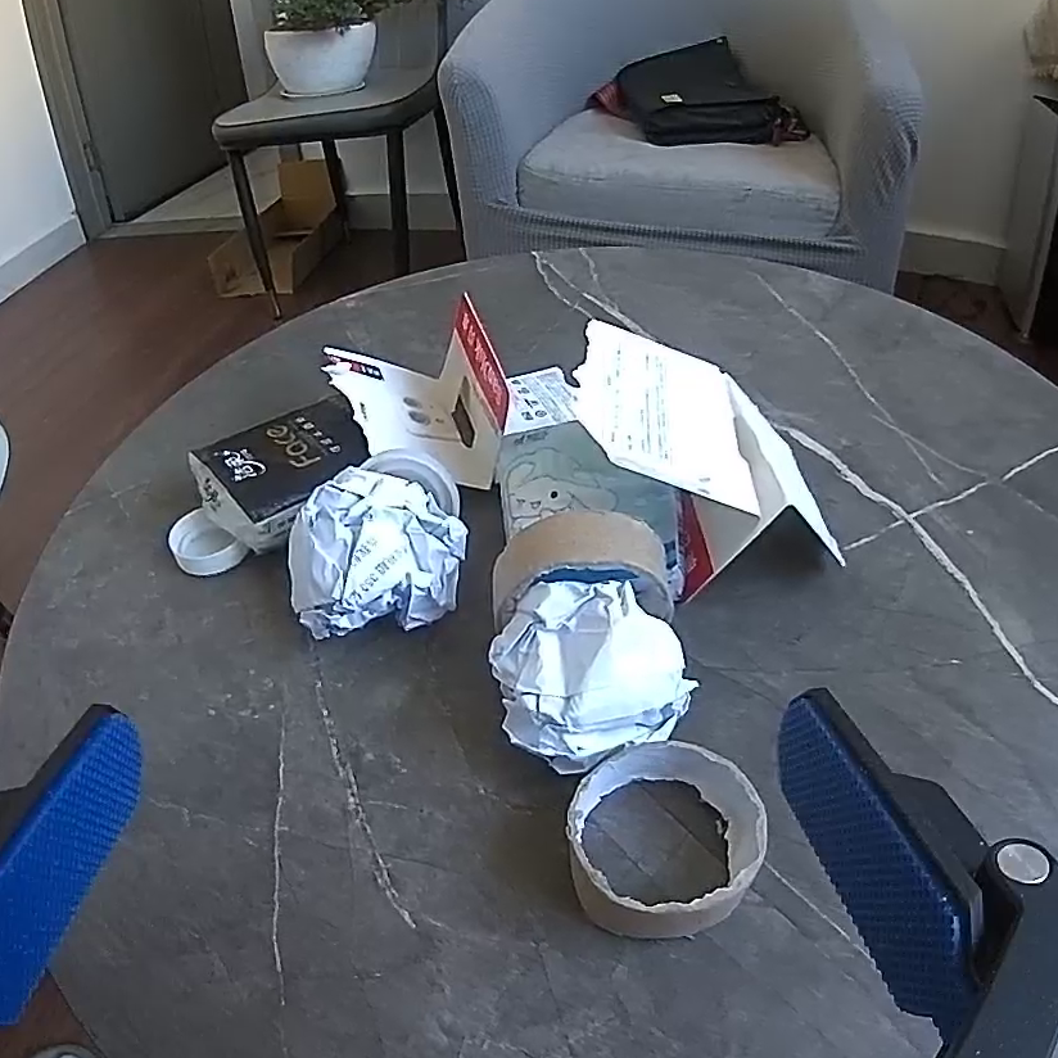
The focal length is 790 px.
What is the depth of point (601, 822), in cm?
18.9
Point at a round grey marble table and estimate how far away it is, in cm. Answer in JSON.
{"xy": [908, 636], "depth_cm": 21.9}
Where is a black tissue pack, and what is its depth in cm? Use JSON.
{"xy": [279, 455], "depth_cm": 28.0}
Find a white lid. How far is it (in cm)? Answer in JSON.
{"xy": [206, 538], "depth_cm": 28.7}
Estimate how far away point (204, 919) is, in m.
0.175
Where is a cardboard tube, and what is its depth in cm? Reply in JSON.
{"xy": [574, 538], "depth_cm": 20.8}
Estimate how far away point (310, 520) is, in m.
0.242
